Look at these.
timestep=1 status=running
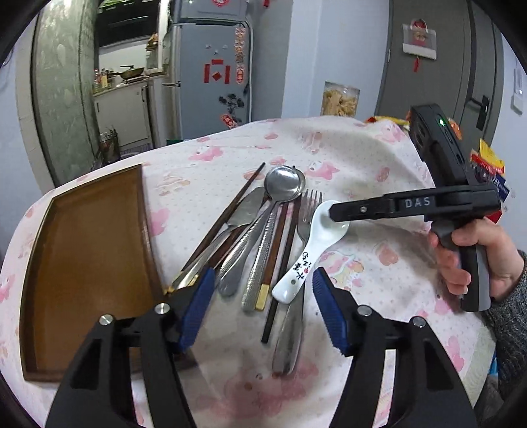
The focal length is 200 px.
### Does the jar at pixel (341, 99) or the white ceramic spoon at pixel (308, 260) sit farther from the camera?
the jar

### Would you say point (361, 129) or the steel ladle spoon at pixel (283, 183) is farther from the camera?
point (361, 129)

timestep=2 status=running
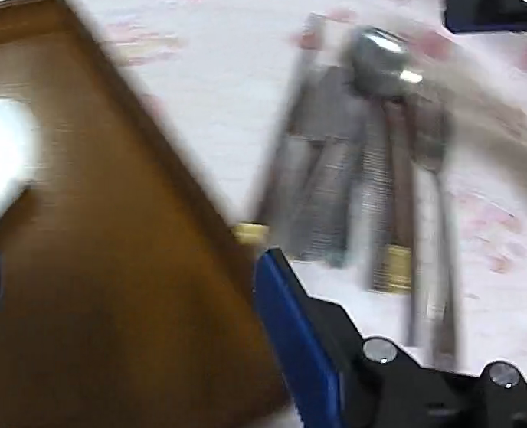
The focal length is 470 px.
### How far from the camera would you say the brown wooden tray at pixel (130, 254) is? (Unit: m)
~0.180 m

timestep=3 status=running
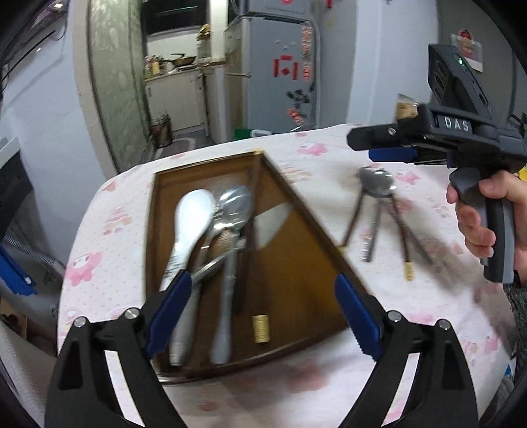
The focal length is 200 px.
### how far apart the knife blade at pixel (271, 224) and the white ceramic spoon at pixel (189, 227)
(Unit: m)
~0.089 m

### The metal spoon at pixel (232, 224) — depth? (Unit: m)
~0.212 m

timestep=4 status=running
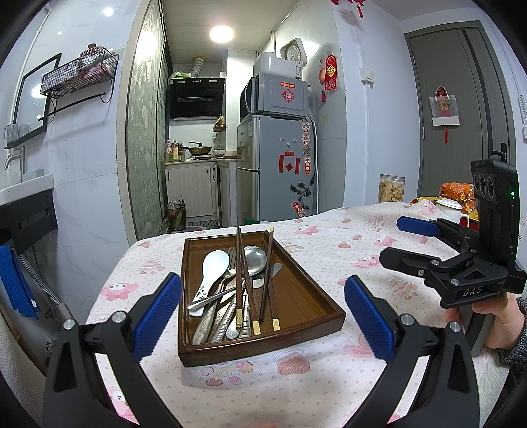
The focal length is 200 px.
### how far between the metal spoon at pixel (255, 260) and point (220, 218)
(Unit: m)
~1.804 m

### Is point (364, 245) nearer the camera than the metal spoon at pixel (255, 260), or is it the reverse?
the metal spoon at pixel (255, 260)

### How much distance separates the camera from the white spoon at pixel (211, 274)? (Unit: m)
~0.290 m

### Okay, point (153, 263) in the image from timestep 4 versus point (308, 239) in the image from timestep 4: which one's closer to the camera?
point (153, 263) in the image from timestep 4

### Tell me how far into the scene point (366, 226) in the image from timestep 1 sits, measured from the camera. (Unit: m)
~0.229 m

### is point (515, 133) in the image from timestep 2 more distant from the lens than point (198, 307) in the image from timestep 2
yes

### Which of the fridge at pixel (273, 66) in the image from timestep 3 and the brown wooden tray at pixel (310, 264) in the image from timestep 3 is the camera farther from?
the fridge

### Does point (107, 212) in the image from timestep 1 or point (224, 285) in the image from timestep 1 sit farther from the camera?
point (107, 212) in the image from timestep 1

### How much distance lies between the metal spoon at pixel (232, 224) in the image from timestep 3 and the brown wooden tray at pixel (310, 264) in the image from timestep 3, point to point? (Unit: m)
~0.089 m

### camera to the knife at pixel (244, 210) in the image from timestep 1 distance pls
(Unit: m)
~0.235 m

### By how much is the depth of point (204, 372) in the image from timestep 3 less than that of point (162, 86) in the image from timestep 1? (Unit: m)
0.849 m

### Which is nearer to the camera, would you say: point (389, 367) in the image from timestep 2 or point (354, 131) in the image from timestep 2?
point (389, 367) in the image from timestep 2

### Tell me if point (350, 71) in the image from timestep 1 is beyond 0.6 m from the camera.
yes

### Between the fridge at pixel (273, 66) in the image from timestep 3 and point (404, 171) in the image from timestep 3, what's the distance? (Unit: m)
~0.791 m

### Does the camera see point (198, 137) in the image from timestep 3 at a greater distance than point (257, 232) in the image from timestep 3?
yes

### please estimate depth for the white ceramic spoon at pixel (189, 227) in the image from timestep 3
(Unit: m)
~0.202 m

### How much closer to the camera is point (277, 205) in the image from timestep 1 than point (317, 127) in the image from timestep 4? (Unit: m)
0.921 m

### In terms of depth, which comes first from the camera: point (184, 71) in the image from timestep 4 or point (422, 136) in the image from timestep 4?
point (422, 136) in the image from timestep 4

